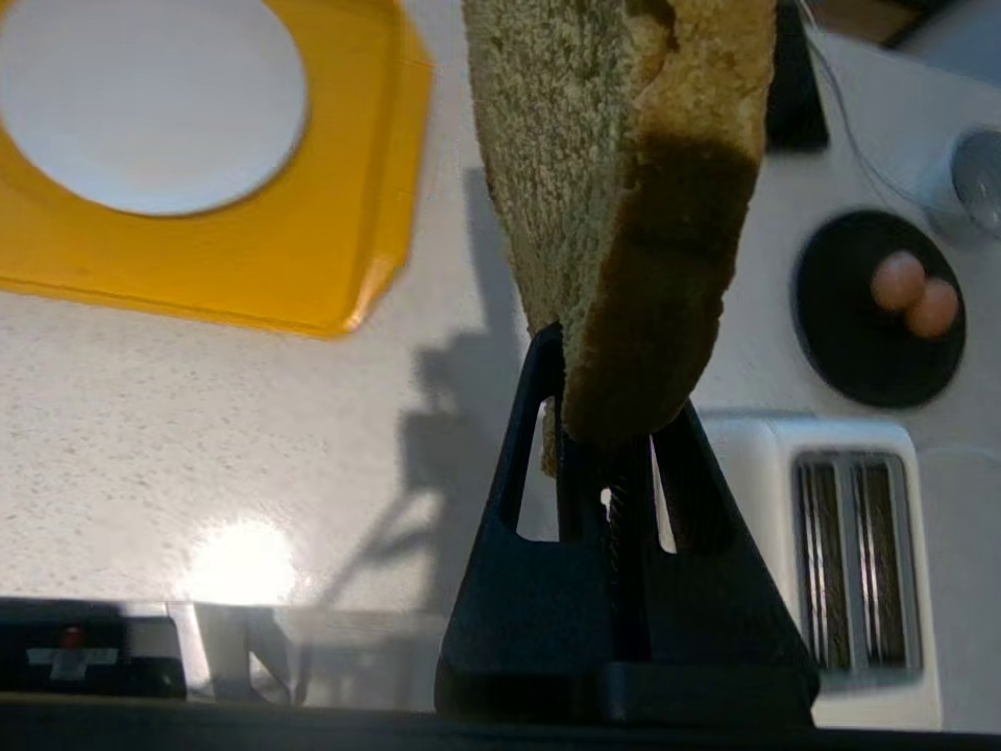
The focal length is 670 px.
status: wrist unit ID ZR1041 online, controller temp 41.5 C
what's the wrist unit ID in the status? The wrist unit ID is ZR1041.
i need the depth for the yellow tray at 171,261 47.2 cm.
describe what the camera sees A black gripper holds a slice of bread over a light speckled counter with a white plate on a yellow tray, a white two-slot toaster, and a black plate with two egg-like objects.
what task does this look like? moving a slice of bread, maybe making toast
